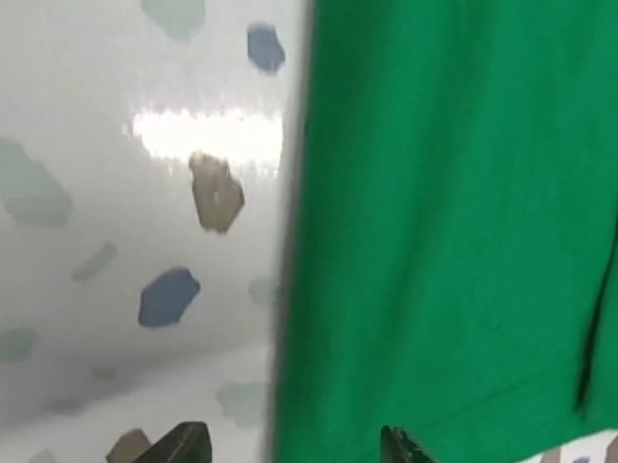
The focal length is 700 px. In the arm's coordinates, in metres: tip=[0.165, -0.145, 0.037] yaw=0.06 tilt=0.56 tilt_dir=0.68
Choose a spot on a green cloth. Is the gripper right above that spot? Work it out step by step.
Green cloth: pixel (584, 90)
Going straight down, the gripper lands at: (238, 360)
Offset right in the picture ≈ 0.100 m
Offset up in the picture ≈ 0.057 m
Picture right, in the arm's axes = (cos(yaw), sin(yaw)) = (cos(0.06), sin(0.06)) = (0.998, 0.060)
Picture up, in the arm's axes = (-sin(yaw), cos(yaw)) = (-0.060, 0.998)
Move = offset right × picture right + offset up × picture up = 0.100 × (0.998, 0.060) + 0.057 × (-0.060, 0.998) = (0.096, 0.063) m
New position = tip + move = (0.165, -0.145) + (0.096, 0.063) = (0.261, -0.082) m
Length of the move = √(0.096² + 0.063²) = 0.115 m
Lined up (within 0.02 m)? 0.115 ≥ 0.02, so no
